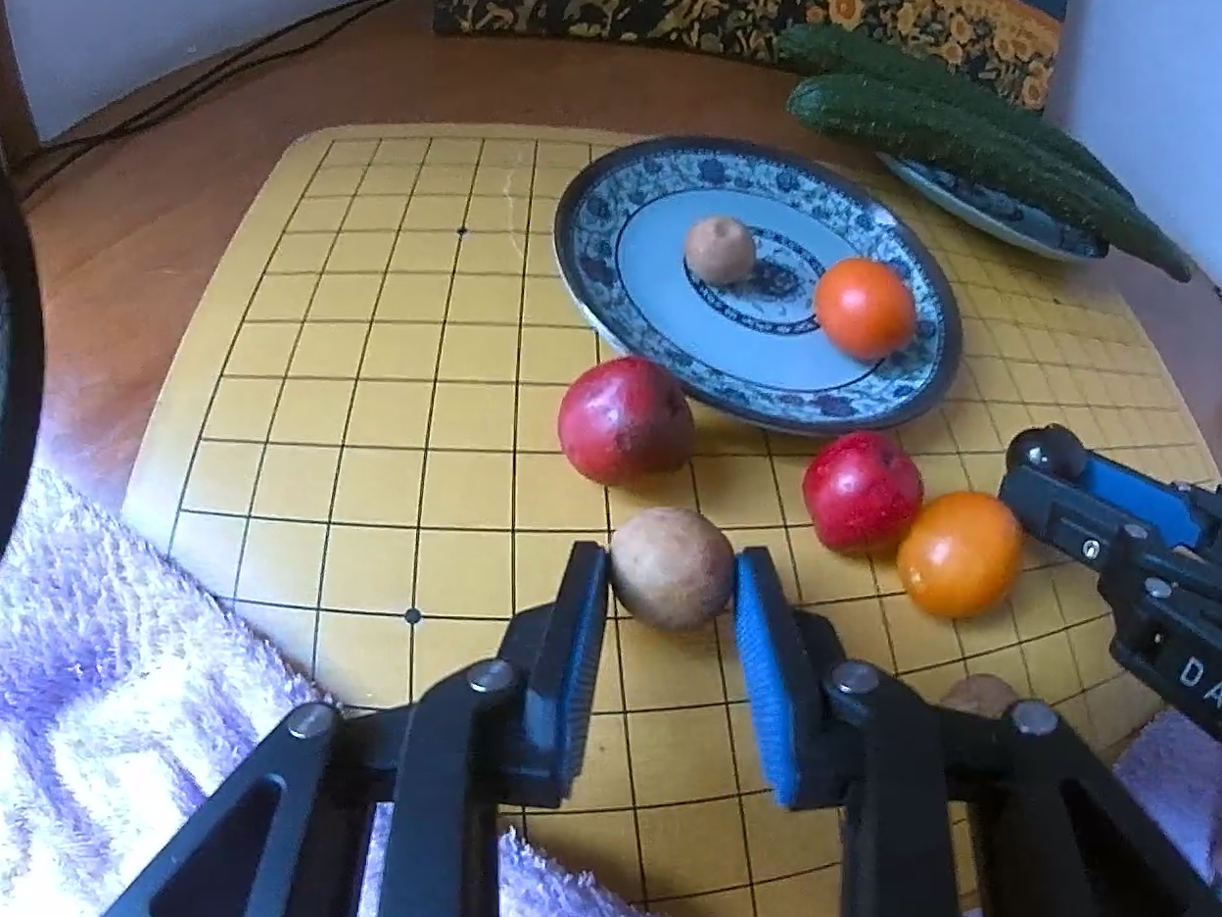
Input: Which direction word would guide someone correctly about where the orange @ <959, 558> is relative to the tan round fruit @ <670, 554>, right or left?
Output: right
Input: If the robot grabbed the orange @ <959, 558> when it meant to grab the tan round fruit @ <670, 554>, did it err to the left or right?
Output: right
